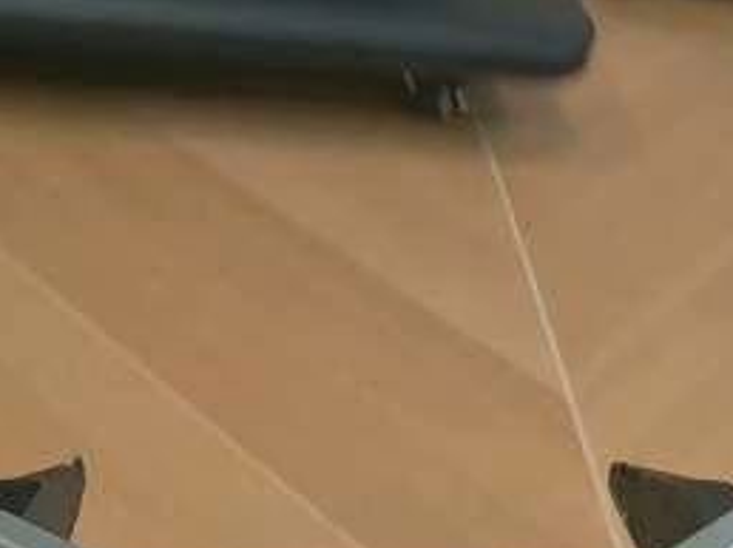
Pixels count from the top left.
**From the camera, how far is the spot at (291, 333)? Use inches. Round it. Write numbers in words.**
eighteen inches

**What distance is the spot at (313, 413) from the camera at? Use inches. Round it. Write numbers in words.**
seventeen inches

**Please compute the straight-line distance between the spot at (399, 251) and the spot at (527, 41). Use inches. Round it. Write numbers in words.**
five inches

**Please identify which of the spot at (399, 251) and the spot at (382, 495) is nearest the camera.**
the spot at (382, 495)

